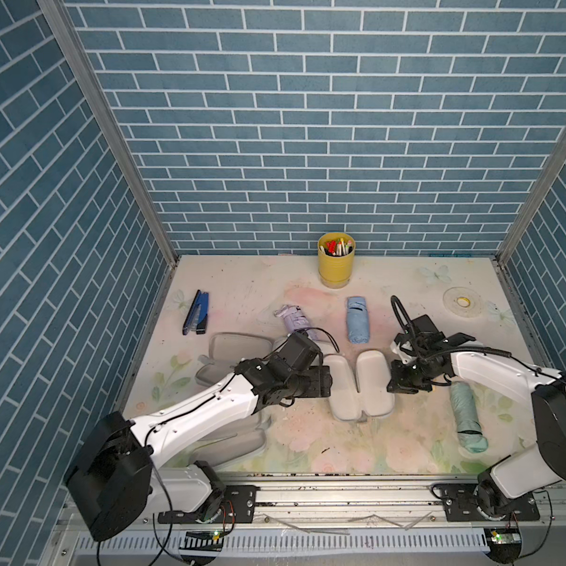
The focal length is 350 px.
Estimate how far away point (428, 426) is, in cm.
86.6
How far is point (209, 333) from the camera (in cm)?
103.3
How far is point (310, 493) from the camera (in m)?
0.771
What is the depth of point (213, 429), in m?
0.520
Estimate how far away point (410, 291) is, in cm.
115.0
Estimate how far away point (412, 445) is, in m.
0.839
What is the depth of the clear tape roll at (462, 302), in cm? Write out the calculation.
Physical size ≈ 11.9 cm
Edges: (444, 302), (481, 302)
Apparent size = 481 - 444 = 37 px
Distance from the camera = focal length · physical size / apparent size = 350 · 11.9 / 37 = 112.6 cm
